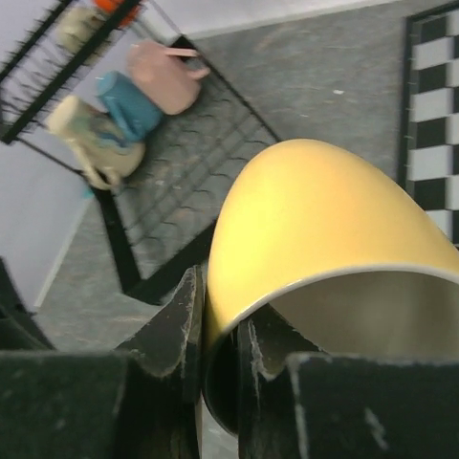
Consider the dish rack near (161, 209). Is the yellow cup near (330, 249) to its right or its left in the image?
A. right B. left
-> A.
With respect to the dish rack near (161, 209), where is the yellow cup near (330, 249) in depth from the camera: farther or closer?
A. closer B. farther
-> A.
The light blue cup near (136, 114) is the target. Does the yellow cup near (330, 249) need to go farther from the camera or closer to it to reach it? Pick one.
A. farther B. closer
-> A.
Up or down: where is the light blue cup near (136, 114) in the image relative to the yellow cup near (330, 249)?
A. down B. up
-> B.
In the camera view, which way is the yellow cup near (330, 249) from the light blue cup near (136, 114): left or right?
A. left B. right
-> B.
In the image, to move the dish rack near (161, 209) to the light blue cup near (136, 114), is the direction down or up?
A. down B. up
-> B.
